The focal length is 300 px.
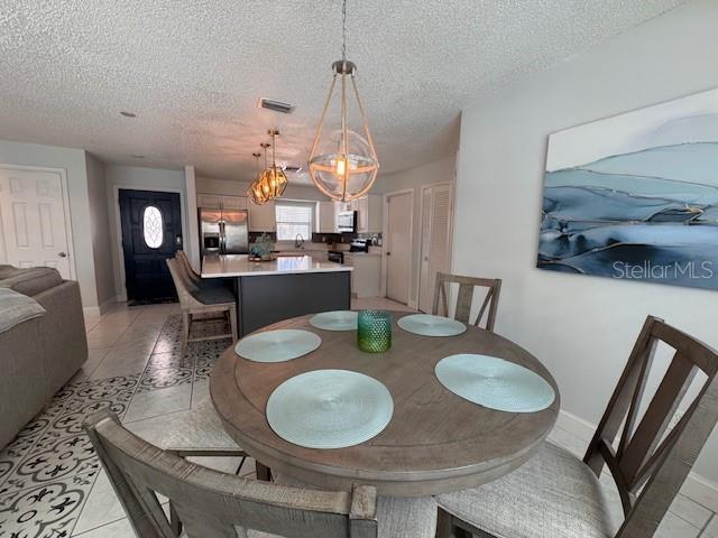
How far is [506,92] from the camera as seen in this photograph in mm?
2199

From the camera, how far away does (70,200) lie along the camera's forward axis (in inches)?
160

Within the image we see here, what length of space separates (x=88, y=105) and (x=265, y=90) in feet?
5.56

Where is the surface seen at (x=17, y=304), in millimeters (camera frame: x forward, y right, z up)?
(1637, -1872, -194)

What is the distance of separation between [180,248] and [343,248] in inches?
130

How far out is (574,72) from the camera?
5.98 feet

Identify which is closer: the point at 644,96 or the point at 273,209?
the point at 644,96

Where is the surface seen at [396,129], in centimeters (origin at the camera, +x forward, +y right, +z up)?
(311, 39, 146)

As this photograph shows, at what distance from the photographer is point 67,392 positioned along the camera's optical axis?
2271mm

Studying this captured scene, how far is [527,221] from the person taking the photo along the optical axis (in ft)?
6.91

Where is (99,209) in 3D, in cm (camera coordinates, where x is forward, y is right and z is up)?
(460, -400, 92)

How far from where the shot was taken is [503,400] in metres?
0.88

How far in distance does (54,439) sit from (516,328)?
3.07 metres

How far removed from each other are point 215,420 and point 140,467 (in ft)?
2.89

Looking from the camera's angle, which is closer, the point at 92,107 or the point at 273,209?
the point at 92,107

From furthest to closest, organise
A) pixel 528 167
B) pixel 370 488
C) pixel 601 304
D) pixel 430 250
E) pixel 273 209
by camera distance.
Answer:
pixel 273 209 → pixel 430 250 → pixel 528 167 → pixel 601 304 → pixel 370 488

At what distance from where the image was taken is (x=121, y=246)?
526 cm

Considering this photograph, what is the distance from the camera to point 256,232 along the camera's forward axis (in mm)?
6371

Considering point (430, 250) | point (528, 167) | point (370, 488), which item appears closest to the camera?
point (370, 488)

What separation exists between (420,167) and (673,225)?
3579 millimetres

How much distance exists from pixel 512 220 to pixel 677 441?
178cm

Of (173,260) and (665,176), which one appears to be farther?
(173,260)

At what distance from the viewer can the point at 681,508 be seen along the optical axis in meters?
1.42
